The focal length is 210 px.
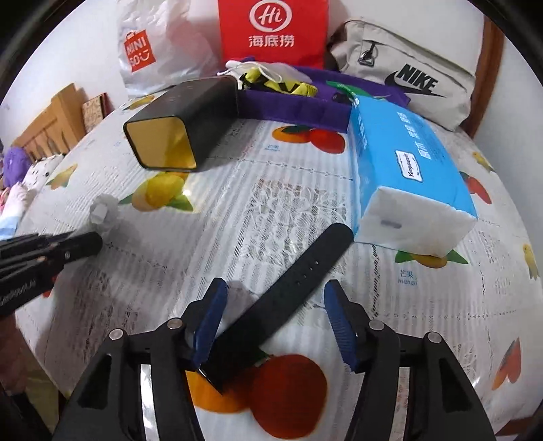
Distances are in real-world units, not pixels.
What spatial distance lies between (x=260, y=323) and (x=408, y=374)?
100 millimetres

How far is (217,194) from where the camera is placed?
0.166m

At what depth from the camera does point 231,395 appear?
85 mm

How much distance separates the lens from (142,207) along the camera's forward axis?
6.21 inches

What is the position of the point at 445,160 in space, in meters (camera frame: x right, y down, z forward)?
(0.130, -0.054, 0.114)

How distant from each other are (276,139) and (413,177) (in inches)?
6.09

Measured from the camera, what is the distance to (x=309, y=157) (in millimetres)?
198

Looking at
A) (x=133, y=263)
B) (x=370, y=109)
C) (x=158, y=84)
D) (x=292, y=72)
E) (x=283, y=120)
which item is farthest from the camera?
(x=158, y=84)

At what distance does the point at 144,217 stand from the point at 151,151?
0.226 ft

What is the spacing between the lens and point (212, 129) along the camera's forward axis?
0.609 feet

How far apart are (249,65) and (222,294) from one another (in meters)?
0.304

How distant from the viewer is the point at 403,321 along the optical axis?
108 millimetres

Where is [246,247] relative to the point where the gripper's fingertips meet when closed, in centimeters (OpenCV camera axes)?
(-2.0, -2.5, 0.9)

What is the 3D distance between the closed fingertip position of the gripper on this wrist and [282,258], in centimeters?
1.9

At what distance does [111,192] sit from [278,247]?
18.8 cm

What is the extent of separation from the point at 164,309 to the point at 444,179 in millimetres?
200

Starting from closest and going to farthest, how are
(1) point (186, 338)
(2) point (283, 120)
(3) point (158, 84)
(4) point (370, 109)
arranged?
(1) point (186, 338) → (4) point (370, 109) → (2) point (283, 120) → (3) point (158, 84)

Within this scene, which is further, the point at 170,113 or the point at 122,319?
the point at 170,113

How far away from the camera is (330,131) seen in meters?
0.229

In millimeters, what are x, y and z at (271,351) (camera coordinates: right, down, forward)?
(-2, 67, 101)

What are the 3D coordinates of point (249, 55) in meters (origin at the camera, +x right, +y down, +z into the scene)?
(-0.057, -0.383, 0.334)

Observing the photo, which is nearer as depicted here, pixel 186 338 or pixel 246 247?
pixel 186 338

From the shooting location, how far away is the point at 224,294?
10.7 cm

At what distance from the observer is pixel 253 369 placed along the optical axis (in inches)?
3.74

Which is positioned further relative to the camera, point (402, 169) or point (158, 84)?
point (158, 84)

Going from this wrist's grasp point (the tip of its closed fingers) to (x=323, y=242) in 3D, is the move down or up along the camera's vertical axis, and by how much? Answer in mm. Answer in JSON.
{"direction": "up", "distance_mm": 28}

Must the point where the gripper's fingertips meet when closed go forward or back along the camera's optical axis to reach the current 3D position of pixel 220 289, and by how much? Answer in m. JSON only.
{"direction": "back", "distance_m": 0.026}
